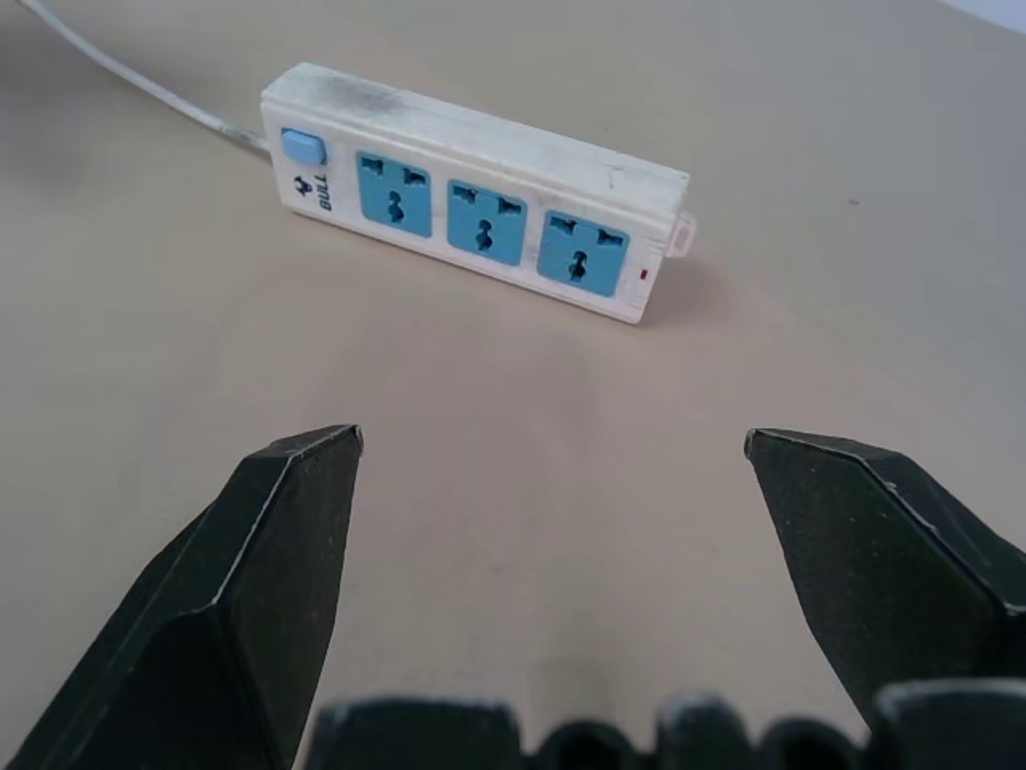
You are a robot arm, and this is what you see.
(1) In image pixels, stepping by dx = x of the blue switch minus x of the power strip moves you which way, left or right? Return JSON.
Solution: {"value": "left"}
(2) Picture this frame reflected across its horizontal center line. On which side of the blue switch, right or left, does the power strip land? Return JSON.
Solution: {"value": "right"}
